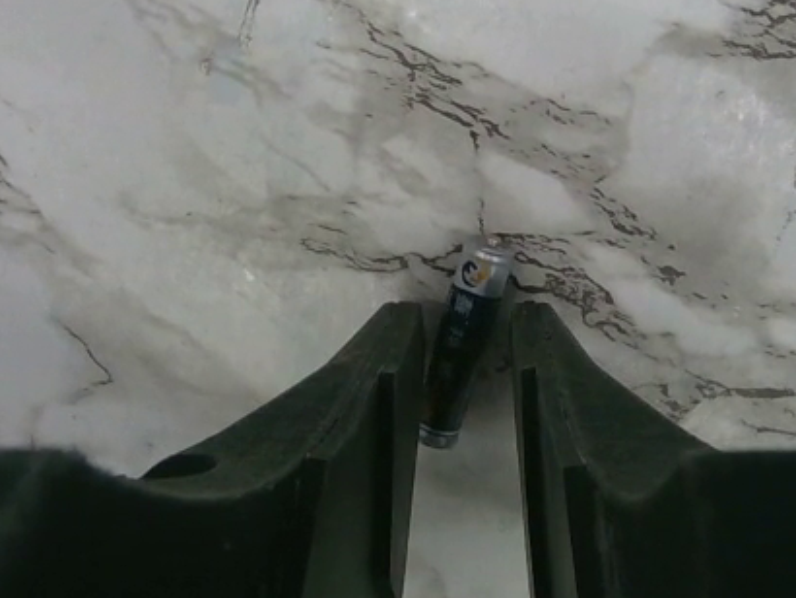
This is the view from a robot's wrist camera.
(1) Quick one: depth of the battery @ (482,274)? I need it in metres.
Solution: 0.15 m
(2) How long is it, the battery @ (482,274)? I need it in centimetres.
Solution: 4 cm
